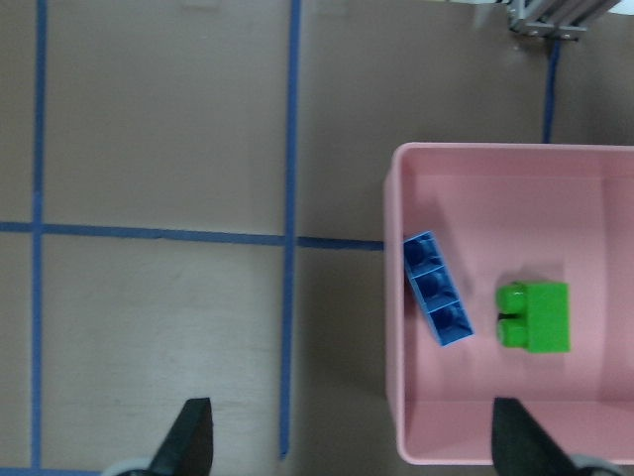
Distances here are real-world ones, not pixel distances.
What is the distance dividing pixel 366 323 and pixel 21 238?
13.37 inches

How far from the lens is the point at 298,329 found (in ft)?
1.456

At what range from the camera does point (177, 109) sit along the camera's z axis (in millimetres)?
437

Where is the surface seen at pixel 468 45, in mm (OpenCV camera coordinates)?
(142, -187, 440)

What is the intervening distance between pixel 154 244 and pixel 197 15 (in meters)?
0.221

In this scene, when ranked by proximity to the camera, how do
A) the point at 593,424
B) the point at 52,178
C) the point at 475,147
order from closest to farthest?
1. the point at 475,147
2. the point at 593,424
3. the point at 52,178

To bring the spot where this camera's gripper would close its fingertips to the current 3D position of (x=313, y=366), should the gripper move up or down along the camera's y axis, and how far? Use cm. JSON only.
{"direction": "down", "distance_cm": 6.5}

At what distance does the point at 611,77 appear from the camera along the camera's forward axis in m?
0.443

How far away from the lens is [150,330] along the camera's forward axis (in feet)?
1.448

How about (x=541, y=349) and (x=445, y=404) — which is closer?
(x=541, y=349)

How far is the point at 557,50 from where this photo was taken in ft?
1.451

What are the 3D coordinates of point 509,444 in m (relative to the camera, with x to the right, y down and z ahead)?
(0.055, 0.059, 0.132)

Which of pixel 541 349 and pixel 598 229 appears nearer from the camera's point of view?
pixel 541 349

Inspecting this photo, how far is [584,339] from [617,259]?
0.277 feet

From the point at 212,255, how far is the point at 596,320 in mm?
379

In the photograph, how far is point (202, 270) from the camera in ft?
1.446

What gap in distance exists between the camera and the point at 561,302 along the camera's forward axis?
1.341ft

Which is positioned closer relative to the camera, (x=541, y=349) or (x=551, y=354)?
(x=541, y=349)

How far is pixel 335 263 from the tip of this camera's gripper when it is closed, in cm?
28.5

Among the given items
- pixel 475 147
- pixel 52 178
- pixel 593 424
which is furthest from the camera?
pixel 52 178

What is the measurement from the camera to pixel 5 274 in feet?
1.435

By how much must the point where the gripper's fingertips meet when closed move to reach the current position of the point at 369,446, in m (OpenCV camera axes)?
(0.037, 0.144, 0.288)

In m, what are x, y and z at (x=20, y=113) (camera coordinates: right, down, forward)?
(-0.284, -0.120, 0.434)

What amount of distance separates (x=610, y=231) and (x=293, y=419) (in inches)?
14.09

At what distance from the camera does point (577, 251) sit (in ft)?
1.459

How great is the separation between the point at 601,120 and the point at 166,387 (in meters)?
0.493

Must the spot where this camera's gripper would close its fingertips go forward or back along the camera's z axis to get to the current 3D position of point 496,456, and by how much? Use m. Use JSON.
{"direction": "back", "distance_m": 0.019}
